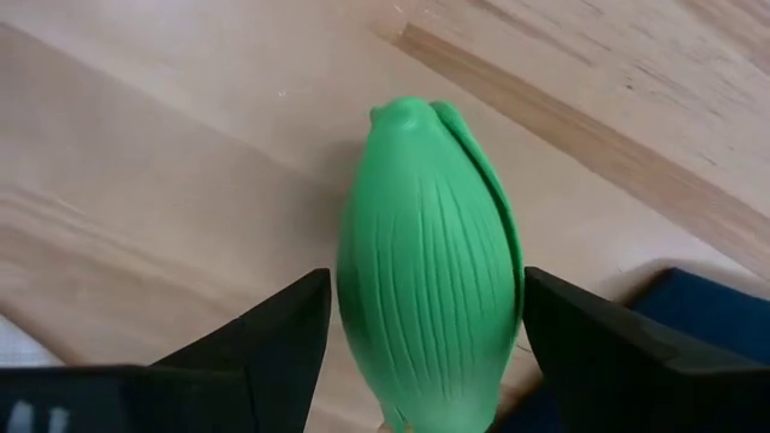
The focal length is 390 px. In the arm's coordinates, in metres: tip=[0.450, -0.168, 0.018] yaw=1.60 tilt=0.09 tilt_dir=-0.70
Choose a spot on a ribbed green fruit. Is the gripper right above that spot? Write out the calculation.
Ribbed green fruit: at (431, 270)
Where the gripper would land: (430, 284)
Offset right in the picture: about -0.001 m
Offset up in the picture: about 0.016 m
Picture right, in the arm's axes = (cos(yaw), sin(yaw)) = (cos(1.60), sin(1.60)) = (-0.029, 1.000)
Picture up, in the arm's axes = (-sin(yaw), cos(yaw)) = (-1.000, -0.029)
Move = offset right * picture right + offset up * picture up = -0.001 * (-0.029, 1.000) + 0.016 * (-1.000, -0.029) = (-0.016, -0.001) m
Target = tip + move = (0.450, -0.168) + (-0.016, -0.001) = (0.434, -0.169) m
Distance to move = sqrt((-0.016)^2 + (-0.001)^2) = 0.016 m
Lined up (within 0.02 m)? 0.016 < 0.02, so yes
